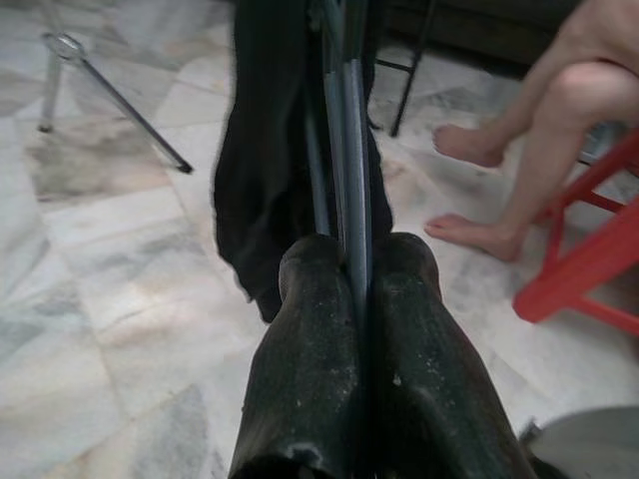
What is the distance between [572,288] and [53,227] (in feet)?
3.760

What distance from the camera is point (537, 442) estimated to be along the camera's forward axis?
396 millimetres

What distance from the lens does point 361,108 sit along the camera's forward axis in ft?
0.279

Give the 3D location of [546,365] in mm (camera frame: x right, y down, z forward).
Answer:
(480, 263, 856)

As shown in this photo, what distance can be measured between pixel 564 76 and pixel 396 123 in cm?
52.3

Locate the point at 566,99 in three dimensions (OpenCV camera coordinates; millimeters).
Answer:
(419, -248, 684)

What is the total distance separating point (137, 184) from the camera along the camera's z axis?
1.020m

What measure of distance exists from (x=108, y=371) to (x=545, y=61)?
1.026 meters

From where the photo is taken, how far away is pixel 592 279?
2.487ft

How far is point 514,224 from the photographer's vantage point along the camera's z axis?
903 millimetres

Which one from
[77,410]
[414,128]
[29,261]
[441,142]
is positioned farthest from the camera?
[414,128]

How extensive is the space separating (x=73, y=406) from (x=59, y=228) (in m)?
0.423

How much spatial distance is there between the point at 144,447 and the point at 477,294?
755 millimetres

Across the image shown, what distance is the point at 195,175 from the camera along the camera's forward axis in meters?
1.051

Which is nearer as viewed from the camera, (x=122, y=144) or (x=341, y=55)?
(x=341, y=55)

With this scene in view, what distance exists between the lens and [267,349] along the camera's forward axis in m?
0.065

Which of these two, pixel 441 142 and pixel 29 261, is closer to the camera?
pixel 29 261

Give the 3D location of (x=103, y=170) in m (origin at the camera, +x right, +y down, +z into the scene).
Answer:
(-0.572, -0.191, 1.036)

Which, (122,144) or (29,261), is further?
(122,144)

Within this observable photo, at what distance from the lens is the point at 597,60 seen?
0.658 meters

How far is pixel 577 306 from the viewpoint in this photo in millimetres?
820

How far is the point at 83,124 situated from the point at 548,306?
1283mm

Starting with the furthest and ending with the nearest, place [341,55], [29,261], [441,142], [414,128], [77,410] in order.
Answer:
[414,128], [441,142], [29,261], [77,410], [341,55]
